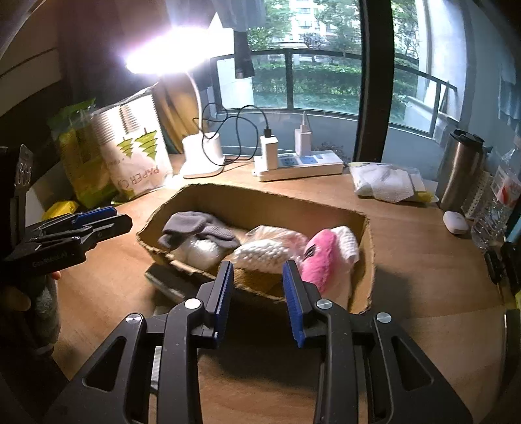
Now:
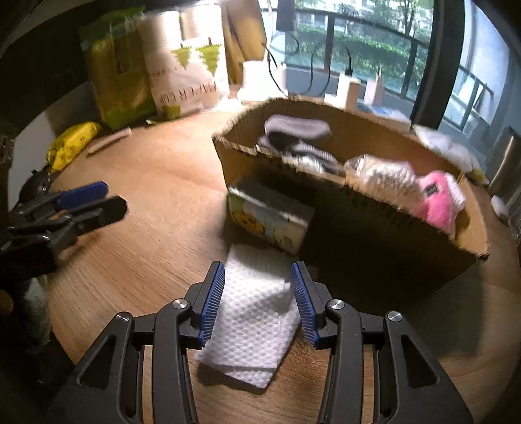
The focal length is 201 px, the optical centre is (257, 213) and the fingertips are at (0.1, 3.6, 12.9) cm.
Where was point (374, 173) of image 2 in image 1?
[241, 251]
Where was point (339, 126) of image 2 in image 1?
[239, 202]
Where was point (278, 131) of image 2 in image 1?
[169, 230]
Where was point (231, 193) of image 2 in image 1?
[146, 275]
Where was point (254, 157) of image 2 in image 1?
[155, 253]
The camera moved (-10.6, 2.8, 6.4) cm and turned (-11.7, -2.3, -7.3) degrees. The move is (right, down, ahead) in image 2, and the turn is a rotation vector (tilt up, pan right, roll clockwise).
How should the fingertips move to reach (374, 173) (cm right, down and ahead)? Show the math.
In image 1: (241, 251)
Lens distortion: too large to triangulate
Depth by eye ≈ 14.3 cm
Right of the camera ≈ 9.7 cm
Down from the camera ≈ -3.3 cm
Offset = (right, down, depth) − fingertips = (9.7, -3.3, 14.3) − (0.1, 3.6, 12.9) = (9.6, -6.9, 1.4) cm
Would closing now pinch that exact spot? no
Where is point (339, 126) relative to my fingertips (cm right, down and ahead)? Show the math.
In image 1: (239, 202)
Lens distortion: too large to triangulate
Depth by eye ≈ 21.0 cm
Right of the camera ≈ 9.8 cm
Down from the camera ≈ -10.3 cm
Offset = (right, down, depth) − fingertips = (9.8, -10.3, 21.0) − (0.1, 3.6, 12.9) = (9.7, -13.9, 8.1) cm
Would closing now pinch that exact spot? no
